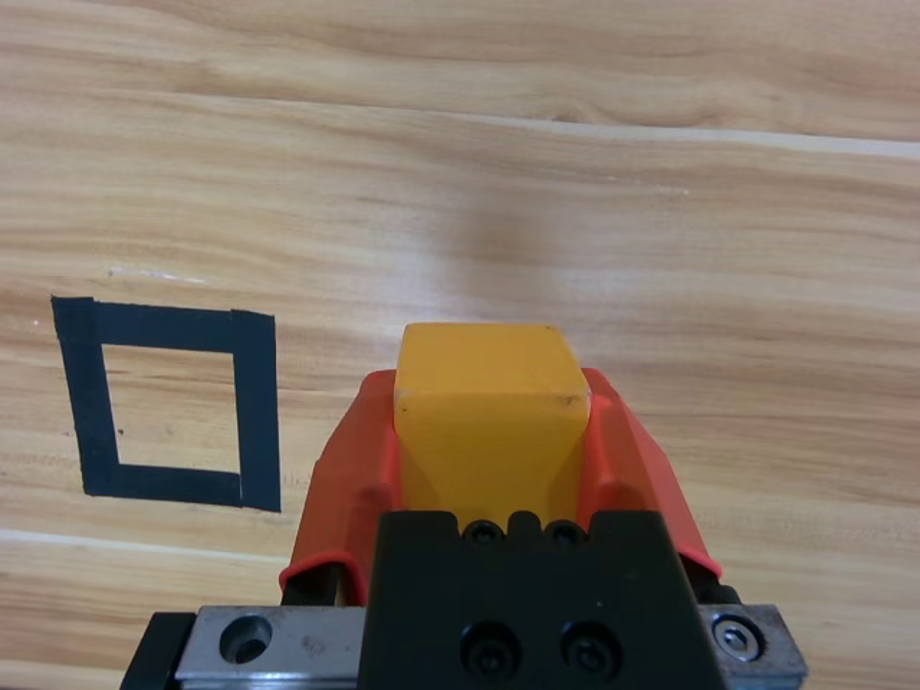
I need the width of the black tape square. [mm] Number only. 100
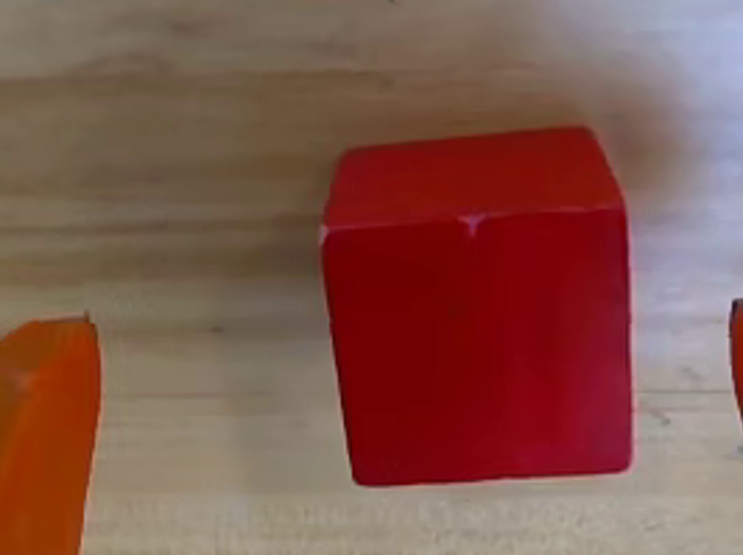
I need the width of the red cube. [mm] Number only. 39
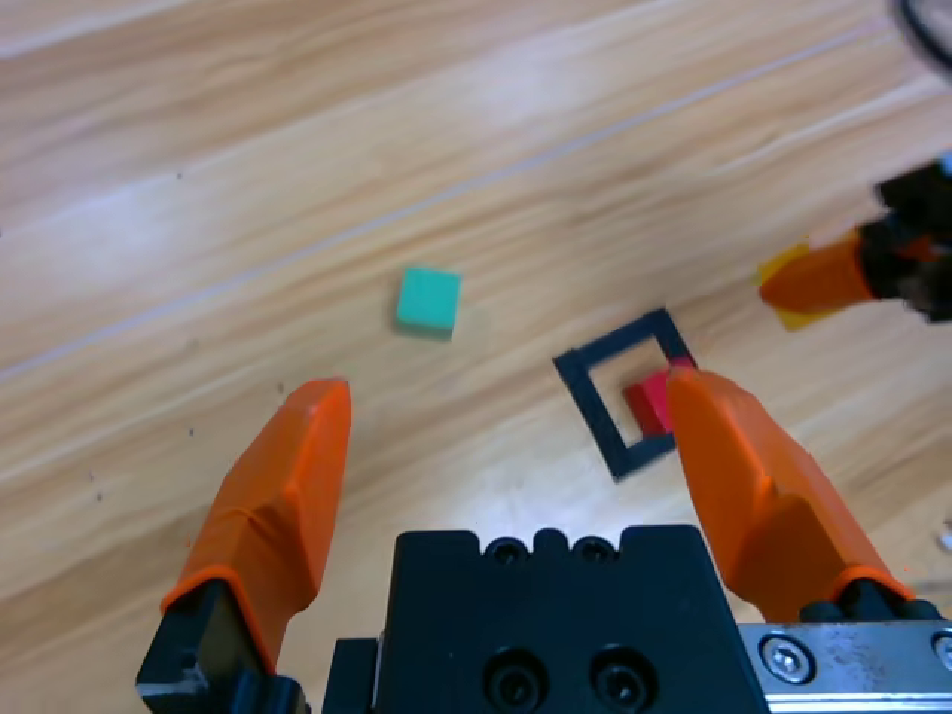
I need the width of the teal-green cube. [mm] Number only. 41
